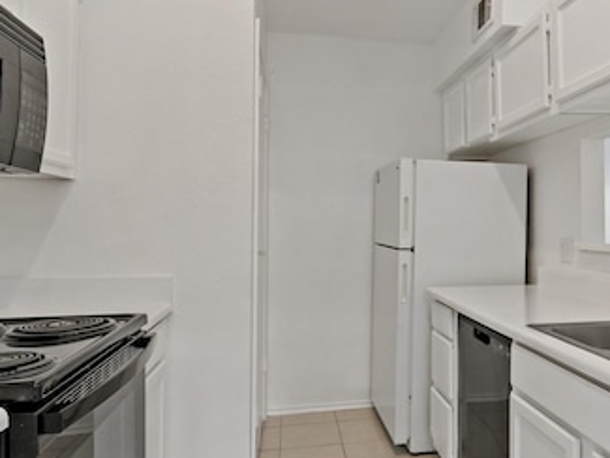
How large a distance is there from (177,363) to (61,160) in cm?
86

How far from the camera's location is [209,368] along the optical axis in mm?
2351

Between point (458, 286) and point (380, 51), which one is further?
point (380, 51)

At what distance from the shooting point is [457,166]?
286cm

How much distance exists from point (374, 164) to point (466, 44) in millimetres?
1035

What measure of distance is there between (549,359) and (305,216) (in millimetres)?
2360

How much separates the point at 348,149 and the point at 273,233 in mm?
727

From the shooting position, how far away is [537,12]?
86.8 inches

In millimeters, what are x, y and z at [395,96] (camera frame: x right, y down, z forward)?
(614, -883, 3698)

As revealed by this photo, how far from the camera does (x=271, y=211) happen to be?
11.9 feet

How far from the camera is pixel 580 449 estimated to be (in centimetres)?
126

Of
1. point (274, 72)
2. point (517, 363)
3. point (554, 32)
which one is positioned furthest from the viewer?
point (274, 72)

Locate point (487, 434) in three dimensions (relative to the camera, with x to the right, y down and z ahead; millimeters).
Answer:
(660, 743, 1949)

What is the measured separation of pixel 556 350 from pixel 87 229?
1.78 m

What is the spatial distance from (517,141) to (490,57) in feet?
1.70

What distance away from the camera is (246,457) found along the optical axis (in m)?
2.34

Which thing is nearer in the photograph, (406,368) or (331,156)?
(406,368)

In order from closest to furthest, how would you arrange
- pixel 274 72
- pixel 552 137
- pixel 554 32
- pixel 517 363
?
pixel 517 363 → pixel 554 32 → pixel 552 137 → pixel 274 72

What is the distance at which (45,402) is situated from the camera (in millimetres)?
1098

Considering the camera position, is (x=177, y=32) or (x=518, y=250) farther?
(x=518, y=250)

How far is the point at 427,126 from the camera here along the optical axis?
146 inches

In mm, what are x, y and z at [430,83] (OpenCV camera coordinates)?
(861, -987, 3712)

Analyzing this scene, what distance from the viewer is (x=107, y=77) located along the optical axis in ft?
7.67
